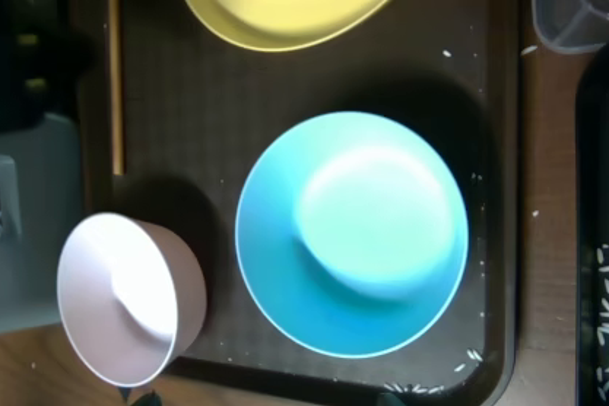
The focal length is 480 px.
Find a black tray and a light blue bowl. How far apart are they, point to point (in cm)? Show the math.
Black tray: pixel (216, 95), depth ≈ 31.4 cm
Light blue bowl: pixel (352, 221), depth ≈ 26.8 cm
Offset across the image ≈ 11.9 cm
Depth offset = 31.4 − 26.8 = 4.6 cm
Straight-line distance = √(offset across the image² + depth offset²) = √(11.9² + 4.6²) = 12.8 cm
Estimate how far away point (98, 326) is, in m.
0.364
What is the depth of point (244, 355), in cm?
32.7
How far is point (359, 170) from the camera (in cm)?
26.1
